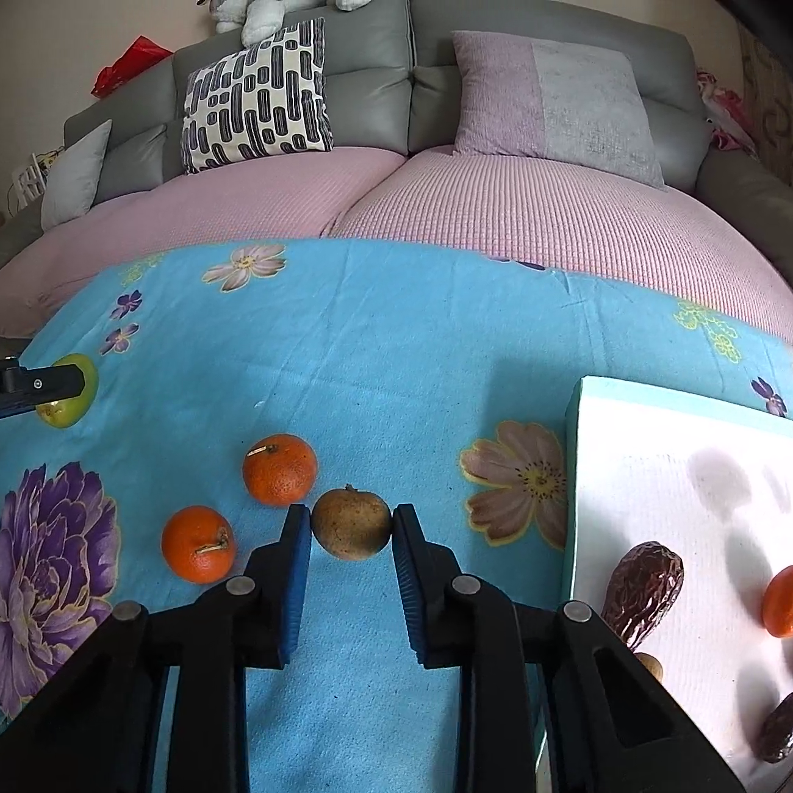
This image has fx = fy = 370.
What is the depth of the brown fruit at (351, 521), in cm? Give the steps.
Real span ≈ 2.3 cm
Edge pixels: (339, 558), (361, 492)
Apparent span = √((361 - 339)² + (558 - 492)²) = 70 px
Depth = focal length × real span / apparent span = 370 × 2.3 / 70 = 12.2 cm
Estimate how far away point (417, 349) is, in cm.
23.1
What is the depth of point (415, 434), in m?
0.194
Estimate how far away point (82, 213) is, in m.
0.911
